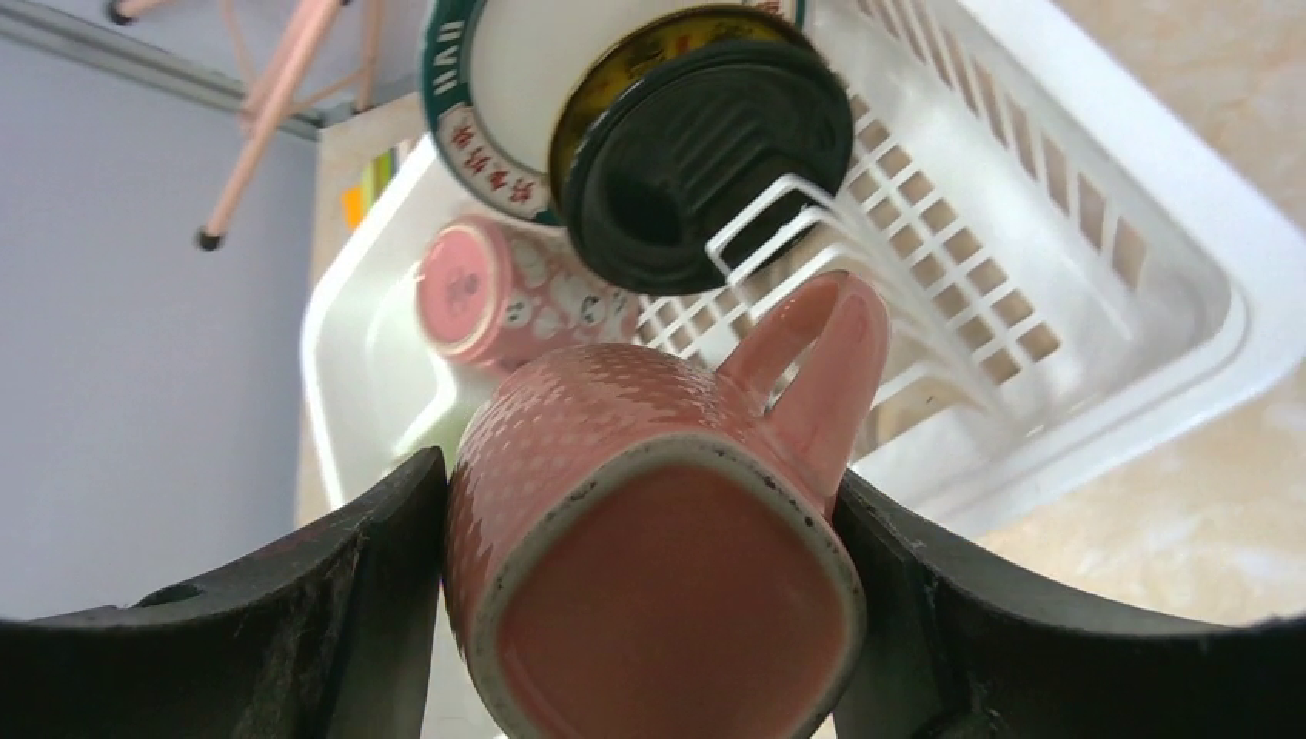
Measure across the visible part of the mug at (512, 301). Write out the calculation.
Physical span ≈ 13.6 cm
Endpoints: (418, 275), (632, 335)
Apparent span = sqrt((632 - 418)^2 + (335 - 275)^2) = 222 px
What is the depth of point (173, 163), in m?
0.686
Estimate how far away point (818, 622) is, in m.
0.096
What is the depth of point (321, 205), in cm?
73.6
